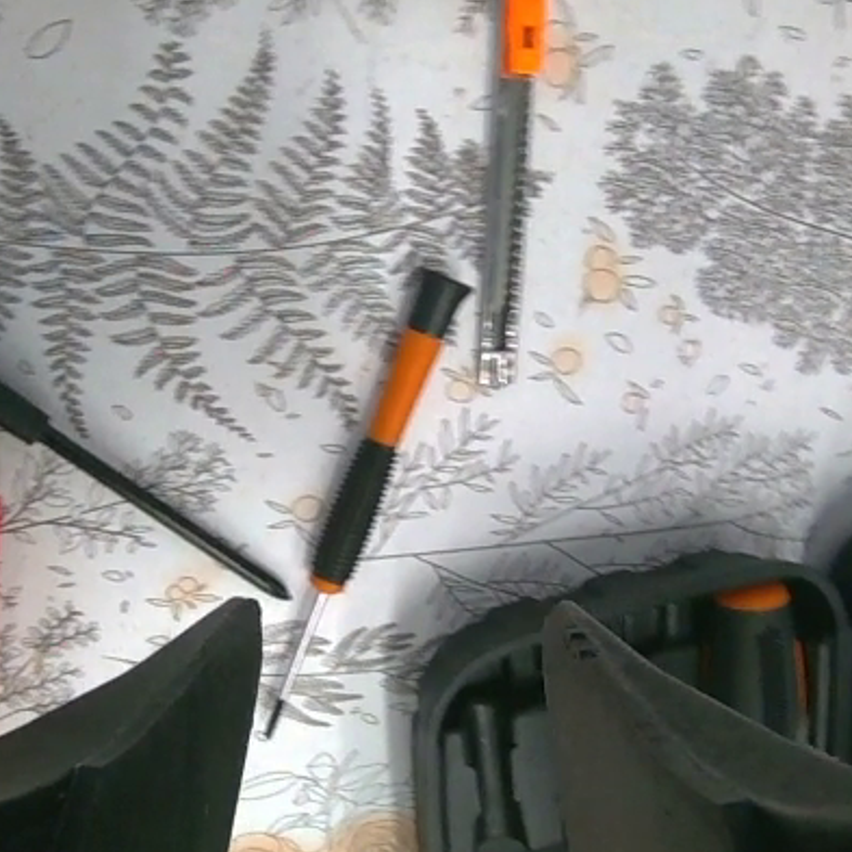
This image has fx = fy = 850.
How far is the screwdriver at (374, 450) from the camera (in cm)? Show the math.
True size ~ 14.6 cm
Edges: (258, 734), (446, 277)
Size in the image = sqrt((446 - 258)**2 + (734 - 277)**2) = 494 px
Distance from the camera = focal length * true size / size in the image = 850 * 14.6 / 494 = 25.1 cm
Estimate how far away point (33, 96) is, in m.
0.196
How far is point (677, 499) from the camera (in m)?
0.274
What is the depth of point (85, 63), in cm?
19.7
